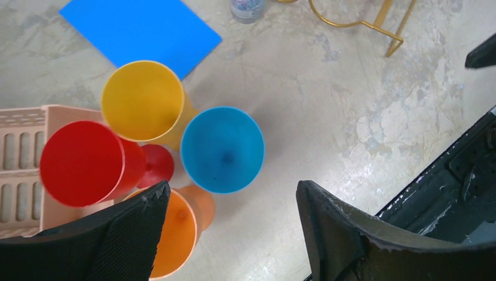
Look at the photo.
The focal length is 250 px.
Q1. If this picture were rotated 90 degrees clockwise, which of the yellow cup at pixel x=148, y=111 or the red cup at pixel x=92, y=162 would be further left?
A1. The red cup

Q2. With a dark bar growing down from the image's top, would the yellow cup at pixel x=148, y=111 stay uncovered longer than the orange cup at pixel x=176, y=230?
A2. No

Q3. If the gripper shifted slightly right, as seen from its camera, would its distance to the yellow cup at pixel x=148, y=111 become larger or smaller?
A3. Larger

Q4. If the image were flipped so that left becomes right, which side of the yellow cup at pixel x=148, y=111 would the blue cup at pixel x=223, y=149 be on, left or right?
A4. Left

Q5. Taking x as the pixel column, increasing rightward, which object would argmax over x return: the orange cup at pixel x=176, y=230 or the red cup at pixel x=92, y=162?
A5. The orange cup

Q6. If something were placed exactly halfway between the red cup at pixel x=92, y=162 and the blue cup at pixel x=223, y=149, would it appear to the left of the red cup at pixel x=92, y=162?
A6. No

